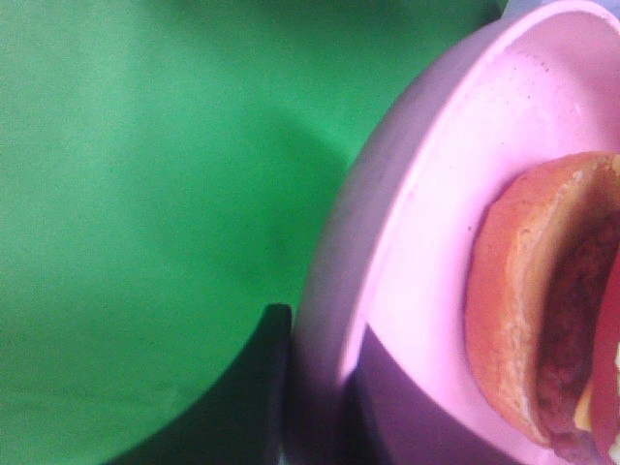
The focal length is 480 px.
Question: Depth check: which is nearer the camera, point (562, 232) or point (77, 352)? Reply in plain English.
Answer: Point (562, 232) is nearer.

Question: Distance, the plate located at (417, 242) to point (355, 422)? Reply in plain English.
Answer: About 2.8 inches apart.

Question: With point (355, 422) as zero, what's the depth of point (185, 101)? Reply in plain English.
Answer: Just about 5.5 inches.

